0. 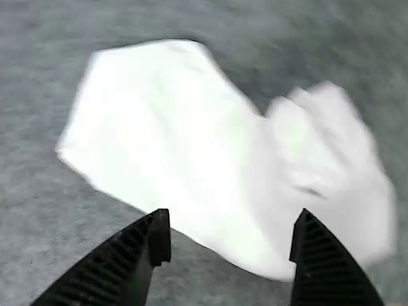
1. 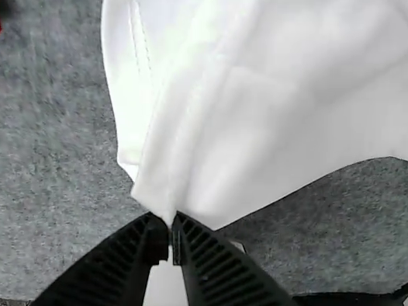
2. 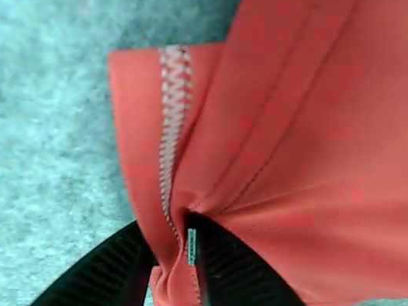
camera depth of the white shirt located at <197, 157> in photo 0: 24.8 cm
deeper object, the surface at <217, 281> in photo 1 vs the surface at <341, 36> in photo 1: the surface at <341, 36> in photo 1
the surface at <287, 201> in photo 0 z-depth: 25.6 cm
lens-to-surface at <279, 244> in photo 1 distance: 24.3 cm
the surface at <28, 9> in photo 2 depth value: 6.5 cm
